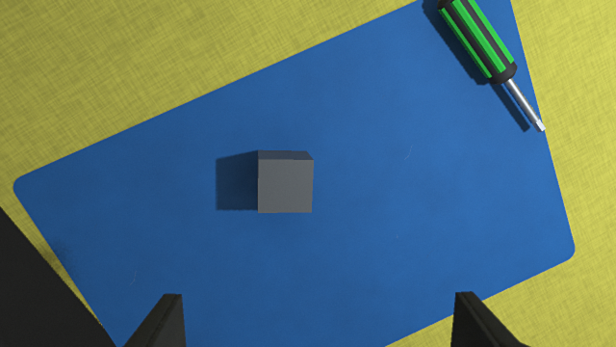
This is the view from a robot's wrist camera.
* **the screwdriver at (486, 49) distance from lens:** 285 millimeters
* **depth reading for the block at (285, 181):** 271 millimeters
* **Euclidean distance pixel (403, 197) to the screwdriver at (486, 49):** 125 millimeters
* **pixel (606, 321) distance from the block at (285, 181):** 352 millimeters
* **measured depth of pixel (561, 53):** 318 millimeters
* **distance from camera to pixel (606, 321):** 384 millimeters
* **camera depth of pixel (403, 197):** 326 millimeters
* **depth to pixel (338, 135):** 307 millimeters
